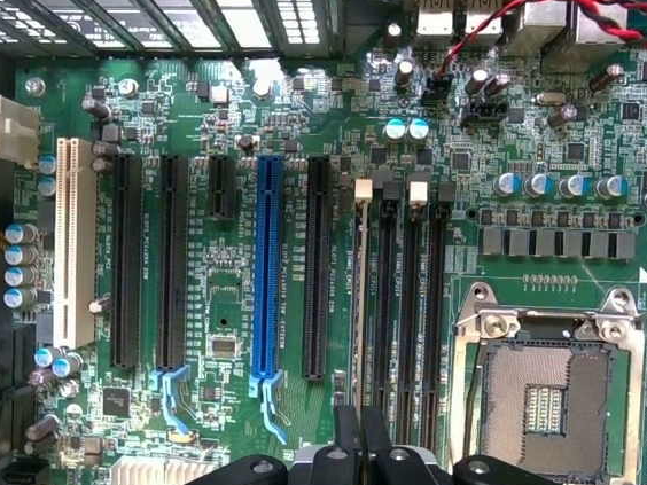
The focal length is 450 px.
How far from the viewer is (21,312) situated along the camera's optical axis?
197 mm

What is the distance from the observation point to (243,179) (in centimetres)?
19.2

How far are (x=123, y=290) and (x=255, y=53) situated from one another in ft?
0.37

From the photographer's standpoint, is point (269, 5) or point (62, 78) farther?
point (62, 78)

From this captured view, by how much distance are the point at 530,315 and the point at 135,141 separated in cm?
18.1

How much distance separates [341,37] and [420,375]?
14.0 centimetres

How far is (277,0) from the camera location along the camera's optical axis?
146 millimetres

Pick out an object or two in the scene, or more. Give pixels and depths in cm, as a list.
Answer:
- ram (357, 314): 18.7 cm

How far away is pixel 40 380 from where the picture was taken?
18.7 centimetres

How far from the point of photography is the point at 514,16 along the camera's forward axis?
0.17 m

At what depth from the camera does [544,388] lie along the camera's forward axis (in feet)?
0.60

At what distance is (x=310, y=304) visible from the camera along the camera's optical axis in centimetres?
18.8

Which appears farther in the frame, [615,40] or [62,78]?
[62,78]

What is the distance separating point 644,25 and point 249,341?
201 millimetres

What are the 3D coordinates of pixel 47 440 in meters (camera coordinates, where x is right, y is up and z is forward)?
(-0.120, -0.087, 0.193)

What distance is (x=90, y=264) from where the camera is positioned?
19.0 centimetres

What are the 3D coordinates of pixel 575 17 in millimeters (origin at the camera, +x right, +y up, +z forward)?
(86, 77, 155)
